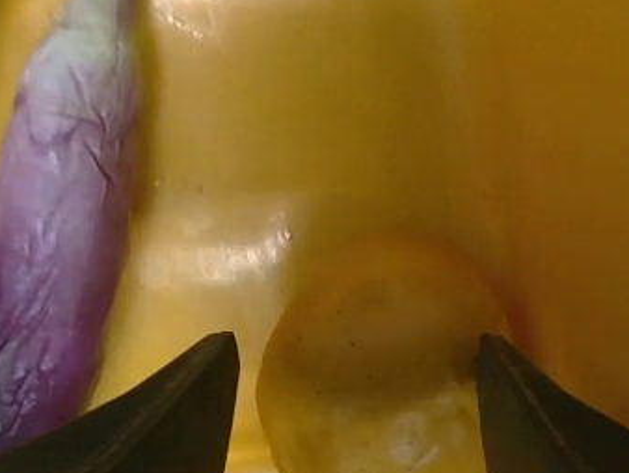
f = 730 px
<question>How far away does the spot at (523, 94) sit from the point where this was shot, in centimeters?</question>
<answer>Its depth is about 14.9 cm.</answer>
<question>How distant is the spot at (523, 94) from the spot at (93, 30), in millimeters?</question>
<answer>Approximately 91 mm.</answer>
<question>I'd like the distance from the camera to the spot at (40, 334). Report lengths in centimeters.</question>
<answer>Approximately 16.7 cm.</answer>
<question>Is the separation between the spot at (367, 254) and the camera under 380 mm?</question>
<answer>yes</answer>
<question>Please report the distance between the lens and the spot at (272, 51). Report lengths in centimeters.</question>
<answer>17.4 cm, roughly.</answer>
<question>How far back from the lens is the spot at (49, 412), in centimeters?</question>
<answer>The depth is 17.4 cm.</answer>
